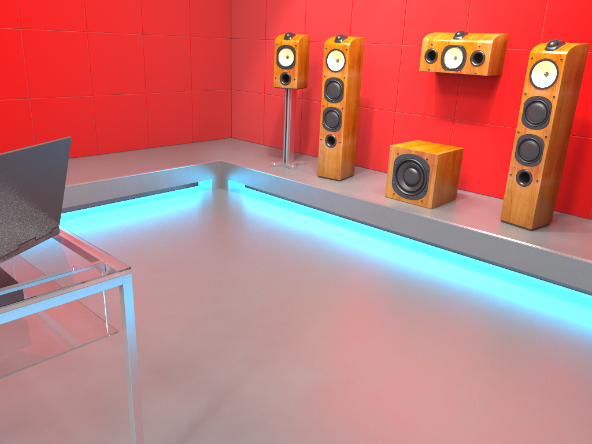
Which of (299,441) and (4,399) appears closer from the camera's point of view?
(299,441)

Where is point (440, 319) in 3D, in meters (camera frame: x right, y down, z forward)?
(0.69, 0.47, 2.47)

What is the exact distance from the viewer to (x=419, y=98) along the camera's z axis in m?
3.88

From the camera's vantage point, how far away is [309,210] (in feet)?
13.2

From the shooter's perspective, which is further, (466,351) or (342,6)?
(342,6)

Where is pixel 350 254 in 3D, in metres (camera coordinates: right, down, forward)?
(0.34, 0.20, 3.19)

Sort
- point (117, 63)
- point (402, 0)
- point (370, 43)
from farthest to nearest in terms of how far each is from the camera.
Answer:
point (117, 63) → point (370, 43) → point (402, 0)

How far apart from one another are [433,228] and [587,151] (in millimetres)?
1075

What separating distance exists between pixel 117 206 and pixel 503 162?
2.84 meters

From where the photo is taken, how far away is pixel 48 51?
3.94 metres

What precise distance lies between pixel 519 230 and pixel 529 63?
0.94 meters

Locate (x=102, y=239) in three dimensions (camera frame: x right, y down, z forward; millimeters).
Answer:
(-1232, 112, 3267)

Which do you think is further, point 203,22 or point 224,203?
point 203,22

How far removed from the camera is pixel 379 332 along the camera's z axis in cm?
233

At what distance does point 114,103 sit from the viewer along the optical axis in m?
4.43

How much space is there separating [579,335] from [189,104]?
389cm

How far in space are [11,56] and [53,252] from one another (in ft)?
10.2

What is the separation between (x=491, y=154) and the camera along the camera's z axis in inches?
142

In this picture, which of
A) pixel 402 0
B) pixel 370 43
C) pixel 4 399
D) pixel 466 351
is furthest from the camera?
pixel 370 43

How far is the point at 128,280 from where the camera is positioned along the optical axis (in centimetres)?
127

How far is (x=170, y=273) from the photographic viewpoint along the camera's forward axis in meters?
2.83

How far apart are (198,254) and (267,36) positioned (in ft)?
8.54

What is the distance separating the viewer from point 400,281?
286 cm
